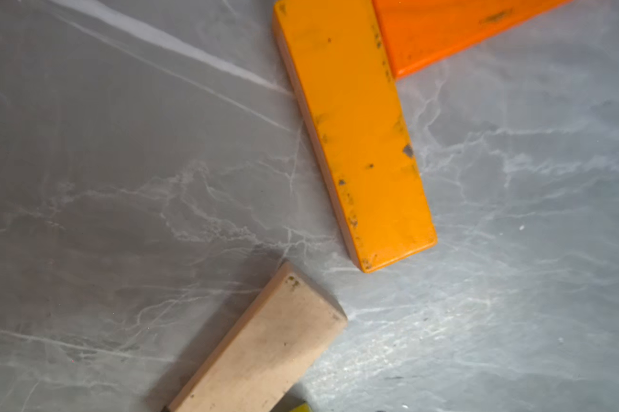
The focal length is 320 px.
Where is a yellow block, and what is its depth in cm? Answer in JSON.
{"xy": [327, 34], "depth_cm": 10.0}
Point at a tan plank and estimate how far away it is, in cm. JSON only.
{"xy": [292, 320], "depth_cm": 11.7}
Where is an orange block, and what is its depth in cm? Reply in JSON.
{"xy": [442, 8], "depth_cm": 9.9}
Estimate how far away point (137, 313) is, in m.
0.131
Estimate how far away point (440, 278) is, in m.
0.129
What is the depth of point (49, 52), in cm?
11.0
